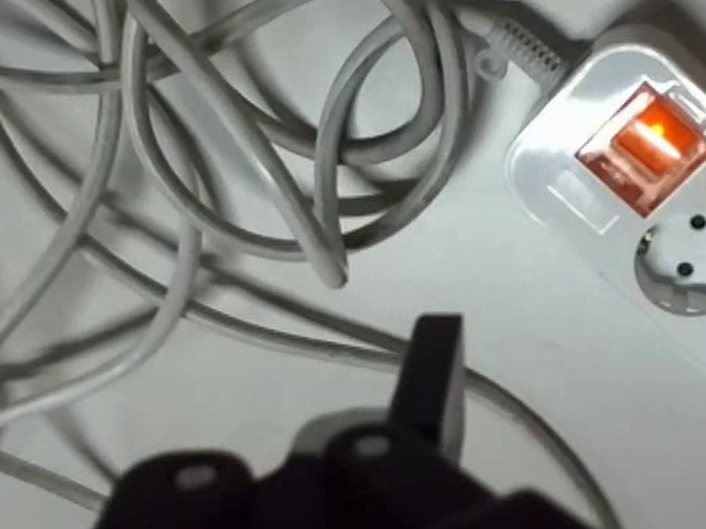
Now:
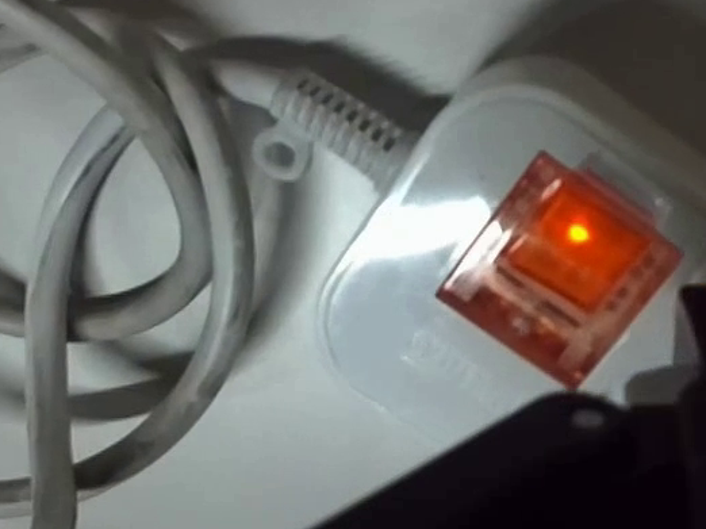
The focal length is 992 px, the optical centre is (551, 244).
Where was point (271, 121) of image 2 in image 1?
[486, 45]
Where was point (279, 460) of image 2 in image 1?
[449, 251]
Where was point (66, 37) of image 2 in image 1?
out of view
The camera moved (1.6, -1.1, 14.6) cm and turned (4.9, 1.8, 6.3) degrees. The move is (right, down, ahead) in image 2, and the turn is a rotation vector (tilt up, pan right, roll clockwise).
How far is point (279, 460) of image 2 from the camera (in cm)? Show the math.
Same point in image 1: (449, 251)
Lens distortion: small
Corrected for the turn = (449, 251) rotated by (-4.9, -1.8, -6.3) degrees = (423, 349)
Disparity in x = 423 - 279 = 144 px
Pixels from centre = 423 - 551 = -128 px
Depth = (focal length × move right - pixels from centre × move ahead) / disparity = (992 × 1.6 - (-128) × 14.6) / 144 = (1587.2 - (-1868.8)) / 144 = 3456 / 144 = 24.0 cm
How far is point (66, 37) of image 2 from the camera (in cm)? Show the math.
Same point in image 1: out of view, so can't triangulate
Estimated depth ≈ 18.4 cm
